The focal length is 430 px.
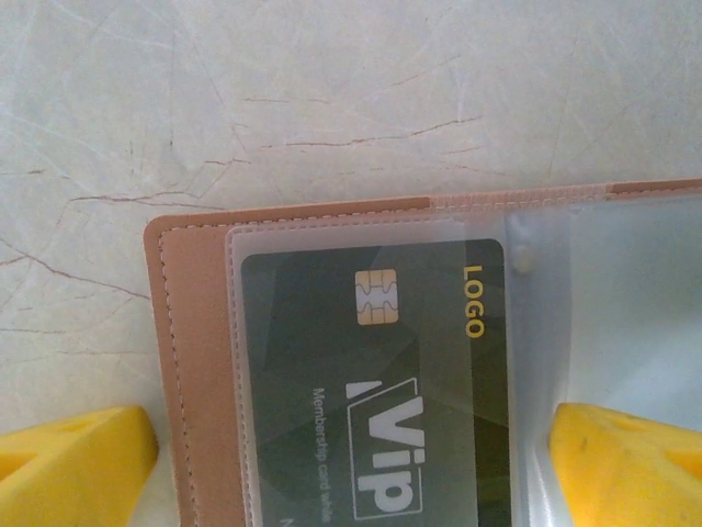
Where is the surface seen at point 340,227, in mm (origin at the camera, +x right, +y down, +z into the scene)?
(-1, -8, 92)

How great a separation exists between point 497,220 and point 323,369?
52 mm

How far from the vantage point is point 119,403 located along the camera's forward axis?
0.300ft

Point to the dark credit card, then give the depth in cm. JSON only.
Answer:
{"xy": [373, 373], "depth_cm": 9.0}

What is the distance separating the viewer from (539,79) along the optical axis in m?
0.099

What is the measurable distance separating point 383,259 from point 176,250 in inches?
1.72

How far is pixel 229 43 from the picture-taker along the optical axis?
9.0 cm

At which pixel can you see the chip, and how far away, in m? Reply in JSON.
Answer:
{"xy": [376, 299], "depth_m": 0.090}

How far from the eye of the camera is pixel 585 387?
10.4 centimetres

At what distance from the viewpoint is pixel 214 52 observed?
3.55 inches

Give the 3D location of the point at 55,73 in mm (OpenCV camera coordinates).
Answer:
(-59, -39, 87)

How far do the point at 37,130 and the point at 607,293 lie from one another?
5.19 inches

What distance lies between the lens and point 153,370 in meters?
0.092

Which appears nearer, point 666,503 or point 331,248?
point 666,503

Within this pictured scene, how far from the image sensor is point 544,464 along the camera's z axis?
0.101 m

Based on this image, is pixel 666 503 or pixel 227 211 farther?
pixel 227 211

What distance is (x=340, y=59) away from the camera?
0.093m

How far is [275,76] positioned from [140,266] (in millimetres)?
50

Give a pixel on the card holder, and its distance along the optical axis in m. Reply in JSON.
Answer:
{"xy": [192, 362], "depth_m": 0.093}
